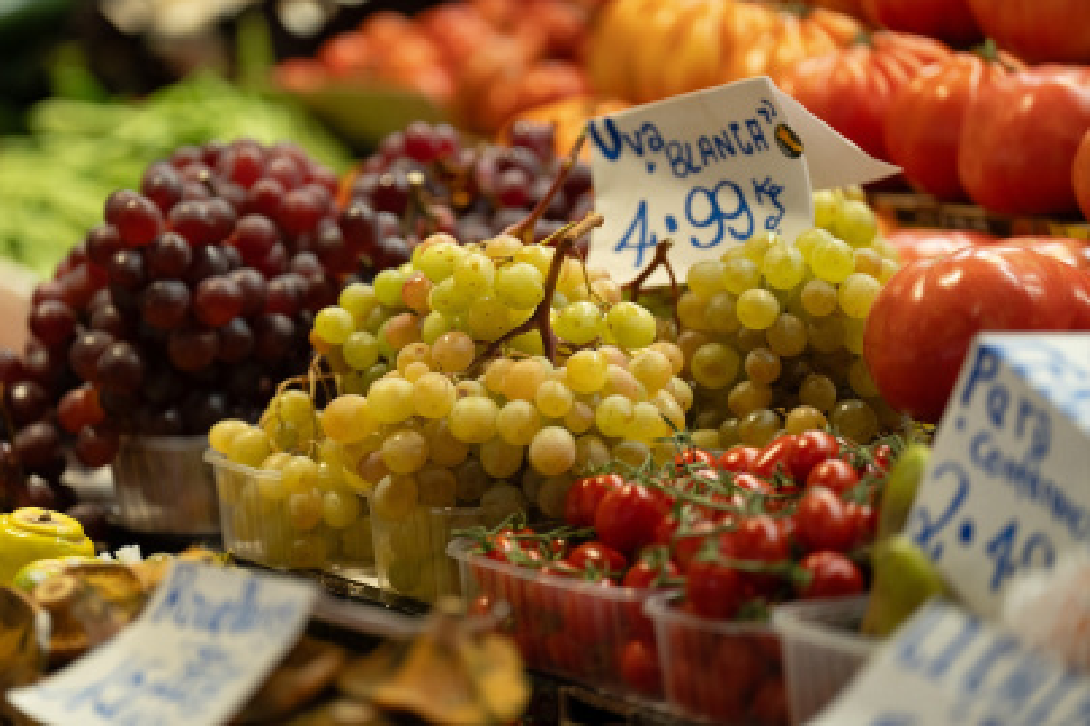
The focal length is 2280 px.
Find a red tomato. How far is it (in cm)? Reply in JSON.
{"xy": [862, 82], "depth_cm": 123.4}
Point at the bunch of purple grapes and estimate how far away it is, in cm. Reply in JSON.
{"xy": [192, 295], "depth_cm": 109.7}
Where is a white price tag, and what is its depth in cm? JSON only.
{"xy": [710, 174], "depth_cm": 102.4}
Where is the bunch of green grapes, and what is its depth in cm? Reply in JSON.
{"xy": [786, 330], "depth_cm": 94.7}
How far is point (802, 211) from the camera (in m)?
0.986
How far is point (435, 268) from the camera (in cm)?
94.0
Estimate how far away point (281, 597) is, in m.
0.762
